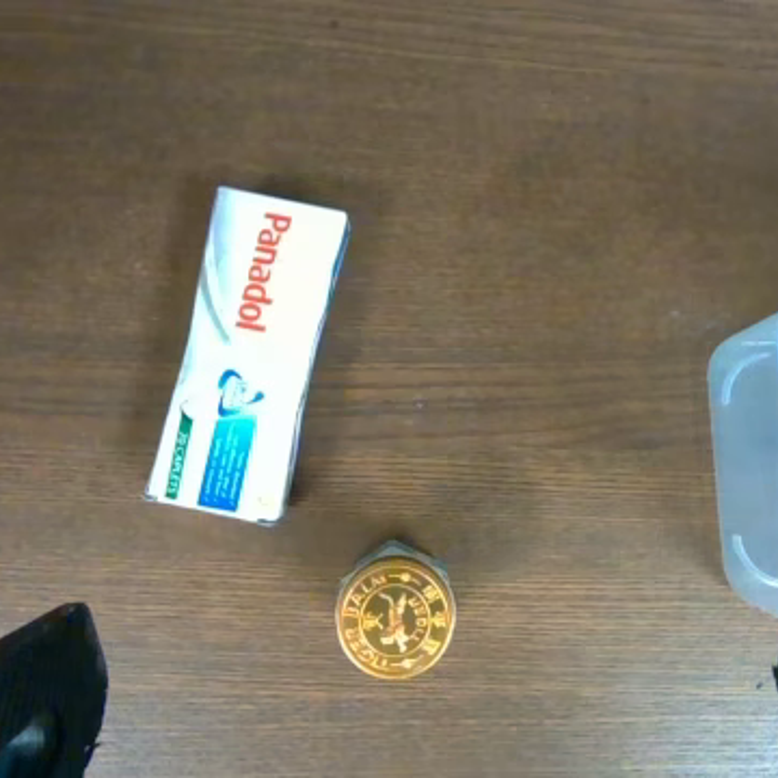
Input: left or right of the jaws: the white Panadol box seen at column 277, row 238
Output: Easy: left.
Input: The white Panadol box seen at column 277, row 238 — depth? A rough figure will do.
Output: Around 27 cm.
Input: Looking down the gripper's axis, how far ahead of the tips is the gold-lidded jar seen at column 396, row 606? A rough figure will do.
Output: I'd say 10 cm.
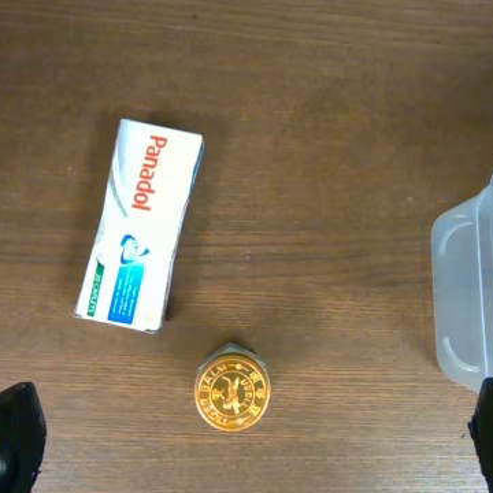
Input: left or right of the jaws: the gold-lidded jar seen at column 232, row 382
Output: Easy: left.
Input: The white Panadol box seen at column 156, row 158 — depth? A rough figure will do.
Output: Around 27 cm.
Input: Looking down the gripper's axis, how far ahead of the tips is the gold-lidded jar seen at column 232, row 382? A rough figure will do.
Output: I'd say 11 cm.
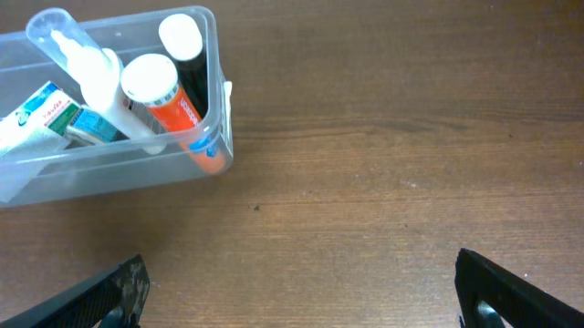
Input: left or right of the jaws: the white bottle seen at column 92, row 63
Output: Easy: left.
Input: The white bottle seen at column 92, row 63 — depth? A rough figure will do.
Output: Around 22 cm.
